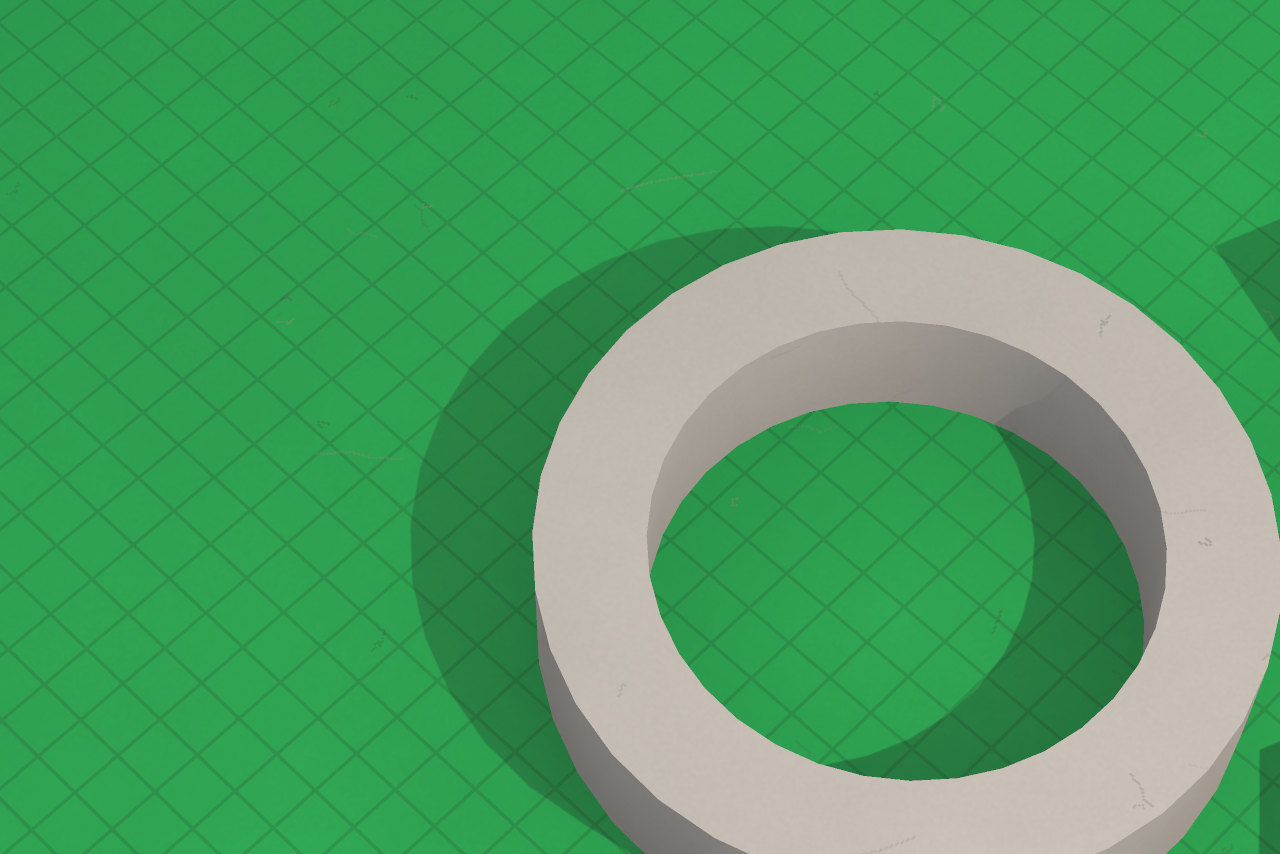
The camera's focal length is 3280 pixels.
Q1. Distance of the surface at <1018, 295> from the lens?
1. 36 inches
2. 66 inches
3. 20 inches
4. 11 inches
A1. 3

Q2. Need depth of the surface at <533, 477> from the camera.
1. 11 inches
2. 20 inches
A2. 2

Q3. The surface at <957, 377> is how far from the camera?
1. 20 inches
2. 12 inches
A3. 1

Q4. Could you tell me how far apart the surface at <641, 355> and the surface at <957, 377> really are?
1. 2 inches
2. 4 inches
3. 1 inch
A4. 1

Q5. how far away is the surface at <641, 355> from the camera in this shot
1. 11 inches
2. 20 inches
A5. 2

